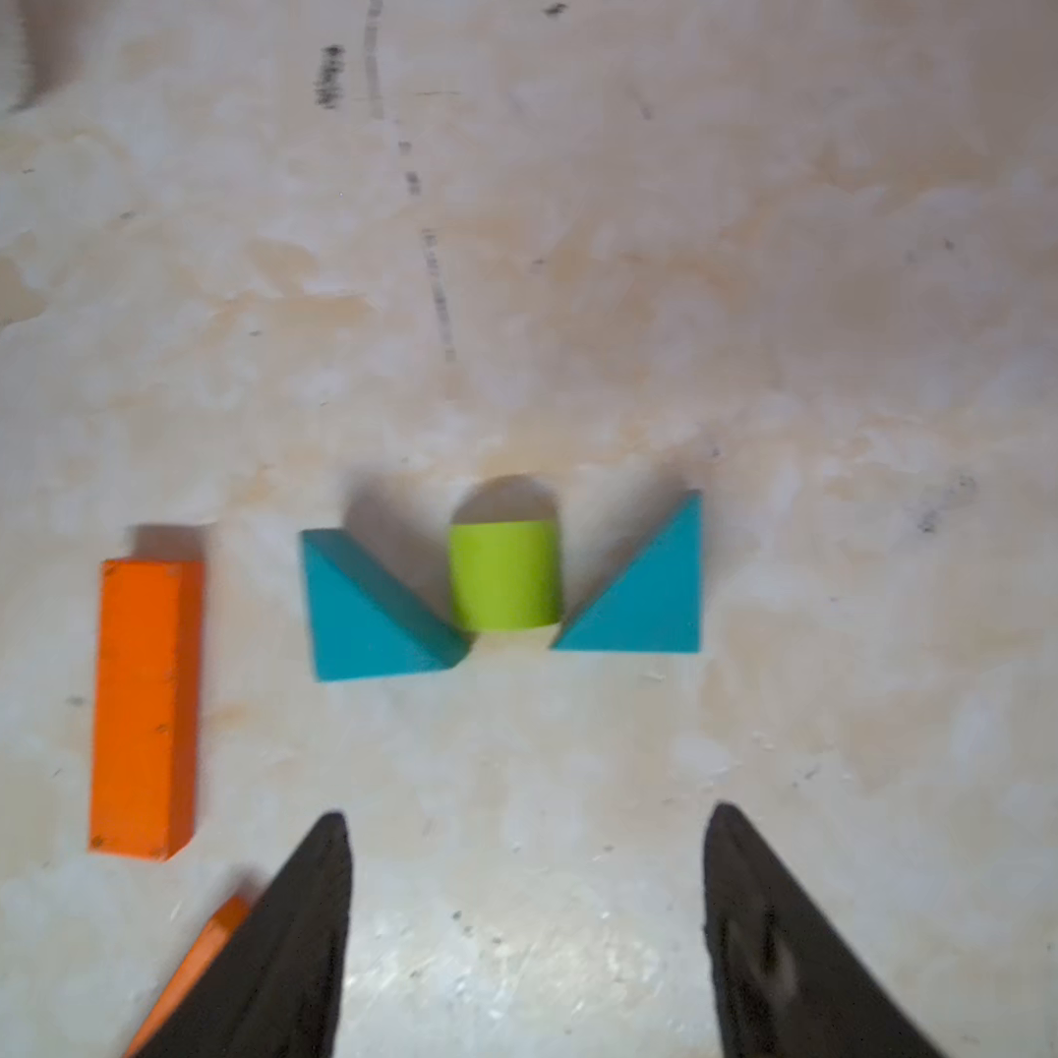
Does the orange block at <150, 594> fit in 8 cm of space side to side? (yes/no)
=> Yes.
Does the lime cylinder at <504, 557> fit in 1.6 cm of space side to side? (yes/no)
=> No.
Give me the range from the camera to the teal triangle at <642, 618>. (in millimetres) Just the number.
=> 183
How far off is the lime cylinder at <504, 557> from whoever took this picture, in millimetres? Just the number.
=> 195
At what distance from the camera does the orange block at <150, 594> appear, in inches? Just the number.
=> 8.6
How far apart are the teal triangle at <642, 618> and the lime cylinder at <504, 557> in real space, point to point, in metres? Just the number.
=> 0.043
